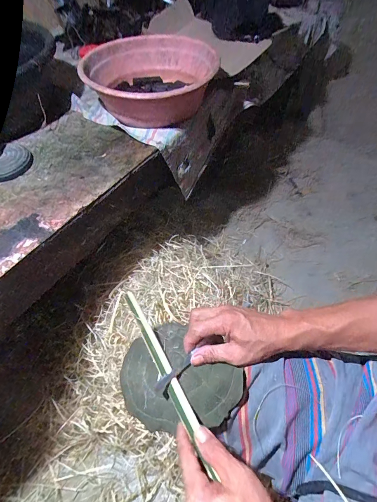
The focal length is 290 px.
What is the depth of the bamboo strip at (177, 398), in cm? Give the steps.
Opposite edges: (125, 293), (219, 482)
Physical size ≈ 28.9 cm
Apparent size = sqrt((219 - 125)^2 + (482 - 293)^2) = 211 px
Depth = focal length * physical size / apparent size = 290 * 28.9 / 211 = 39.7 cm
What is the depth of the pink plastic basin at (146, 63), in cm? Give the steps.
Opposite edges: (76, 68), (219, 68)
Physical size ≈ 33.8 cm
Apparent size = 219 - 76 = 143 px
Depth = focal length * physical size / apparent size = 290 * 33.8 / 143 = 68.5 cm
